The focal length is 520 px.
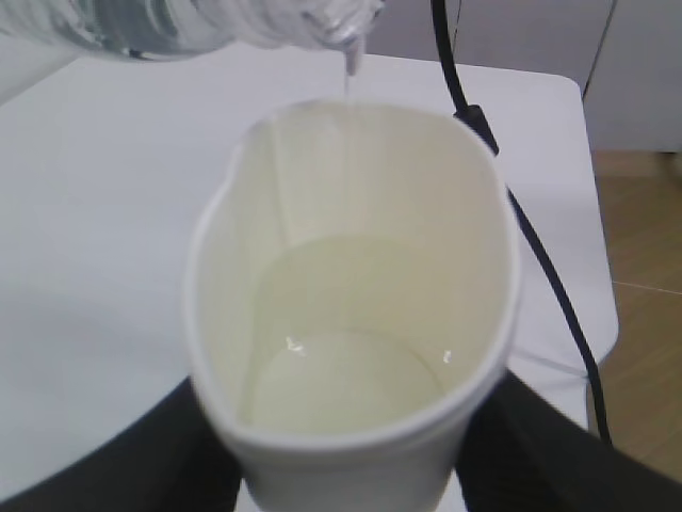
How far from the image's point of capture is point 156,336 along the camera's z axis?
321mm

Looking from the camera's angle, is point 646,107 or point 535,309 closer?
point 535,309

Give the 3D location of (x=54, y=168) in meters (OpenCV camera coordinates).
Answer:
(-0.252, -0.062, 0.465)

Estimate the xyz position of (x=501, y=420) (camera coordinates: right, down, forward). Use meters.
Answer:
(0.026, 0.029, 0.085)

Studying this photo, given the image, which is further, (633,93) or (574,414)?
(633,93)

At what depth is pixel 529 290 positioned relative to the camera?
1.134 feet

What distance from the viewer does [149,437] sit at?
3.09 inches

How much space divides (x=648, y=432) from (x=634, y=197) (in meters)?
0.762

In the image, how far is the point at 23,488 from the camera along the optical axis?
251mm

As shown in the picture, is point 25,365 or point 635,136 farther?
point 635,136

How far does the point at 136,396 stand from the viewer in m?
0.289

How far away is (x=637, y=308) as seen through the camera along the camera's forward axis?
1187 millimetres

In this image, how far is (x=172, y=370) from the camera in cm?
30.1

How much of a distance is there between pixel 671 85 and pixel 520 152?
1.275 meters

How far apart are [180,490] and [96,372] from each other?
0.260m

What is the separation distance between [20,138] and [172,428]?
524mm

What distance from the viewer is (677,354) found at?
42.95 inches
